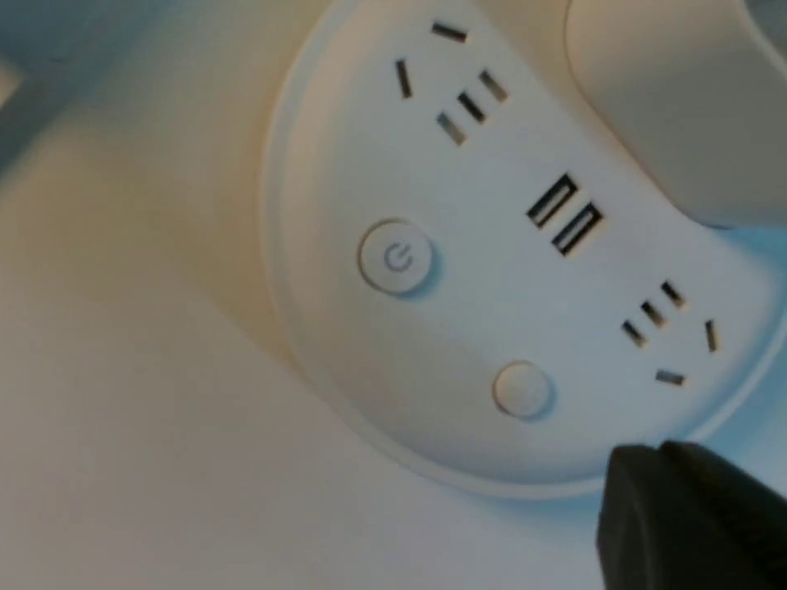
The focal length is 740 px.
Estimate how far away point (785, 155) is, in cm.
12.3
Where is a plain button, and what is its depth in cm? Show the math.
Location: (522, 388)
Opposite edges: (509, 415), (537, 366)
Span in pixels = √((537 − 509)² + (415 − 366)²) = 56 px
Actual span ≈ 1.2 cm
Distance = focal length × actual span / span in pixels = 740 × 1.2 / 56 = 15.9 cm
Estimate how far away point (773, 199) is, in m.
0.14
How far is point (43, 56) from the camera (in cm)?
16.6
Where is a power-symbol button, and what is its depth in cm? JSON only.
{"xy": [398, 258], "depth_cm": 15.5}
